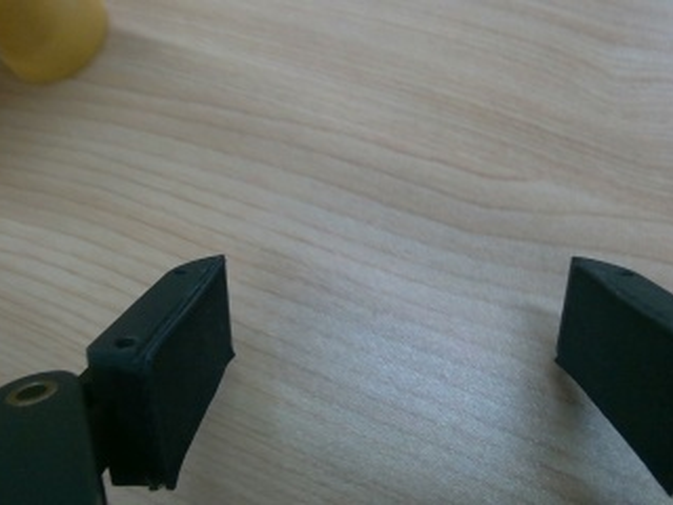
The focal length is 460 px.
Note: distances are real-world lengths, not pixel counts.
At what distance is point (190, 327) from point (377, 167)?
0.079 m

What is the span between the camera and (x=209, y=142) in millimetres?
147

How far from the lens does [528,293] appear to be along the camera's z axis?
11.4 cm

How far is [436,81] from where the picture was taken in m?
0.148

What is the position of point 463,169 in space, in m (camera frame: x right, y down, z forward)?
(0.037, -0.024, 0.132)

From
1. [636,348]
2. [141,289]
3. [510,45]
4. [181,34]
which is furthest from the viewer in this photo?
[181,34]

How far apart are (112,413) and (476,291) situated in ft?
0.279

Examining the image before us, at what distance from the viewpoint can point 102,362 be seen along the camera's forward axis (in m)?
0.063

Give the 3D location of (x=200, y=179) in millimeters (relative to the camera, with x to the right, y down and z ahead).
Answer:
(-41, -22, 141)

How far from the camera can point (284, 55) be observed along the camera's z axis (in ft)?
0.527

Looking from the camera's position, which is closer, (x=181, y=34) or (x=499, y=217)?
(x=499, y=217)

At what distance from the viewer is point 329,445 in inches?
4.12

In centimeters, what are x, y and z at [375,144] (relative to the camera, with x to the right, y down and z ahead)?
(1.2, -3.3, 13.9)

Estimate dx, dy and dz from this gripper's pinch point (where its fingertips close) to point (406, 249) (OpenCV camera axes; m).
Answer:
(0.006, -0.007, 0.011)

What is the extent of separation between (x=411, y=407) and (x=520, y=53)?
0.119 metres

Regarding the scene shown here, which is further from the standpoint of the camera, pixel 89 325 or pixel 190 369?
pixel 89 325

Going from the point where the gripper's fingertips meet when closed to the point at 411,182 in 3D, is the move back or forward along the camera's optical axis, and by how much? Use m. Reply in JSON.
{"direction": "forward", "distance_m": 0.020}

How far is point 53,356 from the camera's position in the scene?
0.399 feet

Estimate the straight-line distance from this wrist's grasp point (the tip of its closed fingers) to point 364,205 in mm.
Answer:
28

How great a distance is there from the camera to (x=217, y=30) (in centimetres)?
17.1

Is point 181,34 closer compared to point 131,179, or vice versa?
point 131,179

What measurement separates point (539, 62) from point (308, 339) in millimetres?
116

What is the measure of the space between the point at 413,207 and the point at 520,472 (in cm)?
7.1

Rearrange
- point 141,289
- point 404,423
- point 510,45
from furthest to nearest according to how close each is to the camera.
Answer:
point 510,45, point 141,289, point 404,423

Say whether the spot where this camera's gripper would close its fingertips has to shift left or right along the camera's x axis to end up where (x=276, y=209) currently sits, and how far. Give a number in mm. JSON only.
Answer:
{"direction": "left", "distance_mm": 30}

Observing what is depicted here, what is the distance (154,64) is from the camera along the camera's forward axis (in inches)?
6.54

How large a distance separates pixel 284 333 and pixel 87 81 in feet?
0.400
